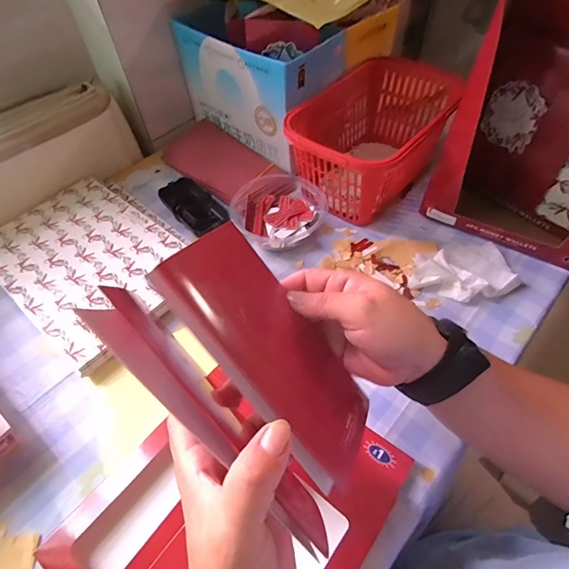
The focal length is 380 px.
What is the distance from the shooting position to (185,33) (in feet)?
1.658

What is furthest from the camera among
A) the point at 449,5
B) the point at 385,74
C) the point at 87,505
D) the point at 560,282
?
the point at 449,5

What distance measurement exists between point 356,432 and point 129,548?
0.684ft

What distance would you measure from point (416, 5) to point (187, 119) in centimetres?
113.9

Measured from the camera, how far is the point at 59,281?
1.430 ft

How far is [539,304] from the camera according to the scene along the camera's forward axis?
41.1cm

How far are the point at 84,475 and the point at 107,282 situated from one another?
199mm

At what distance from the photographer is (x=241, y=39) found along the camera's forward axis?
17.80 inches

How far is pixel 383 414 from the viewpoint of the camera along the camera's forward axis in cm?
34.8

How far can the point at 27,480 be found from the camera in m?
0.334

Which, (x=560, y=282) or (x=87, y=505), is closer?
(x=87, y=505)

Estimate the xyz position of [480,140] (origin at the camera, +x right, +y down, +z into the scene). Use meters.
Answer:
(0.234, -0.172, 0.454)

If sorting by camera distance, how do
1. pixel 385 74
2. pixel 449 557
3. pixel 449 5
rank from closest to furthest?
pixel 449 557, pixel 385 74, pixel 449 5

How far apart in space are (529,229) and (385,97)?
0.889 ft

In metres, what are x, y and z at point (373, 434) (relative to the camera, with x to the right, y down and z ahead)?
(0.079, 0.133, 0.336)

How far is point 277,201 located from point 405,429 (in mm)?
310

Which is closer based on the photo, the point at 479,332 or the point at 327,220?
the point at 479,332

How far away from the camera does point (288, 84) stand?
1.465ft

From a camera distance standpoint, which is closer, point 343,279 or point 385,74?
point 343,279

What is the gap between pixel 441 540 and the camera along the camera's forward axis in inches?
16.57

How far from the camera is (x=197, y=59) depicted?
0.529m

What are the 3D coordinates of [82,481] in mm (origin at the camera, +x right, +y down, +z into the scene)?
(-176, 172, 331)

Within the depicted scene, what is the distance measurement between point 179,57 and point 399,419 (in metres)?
0.569
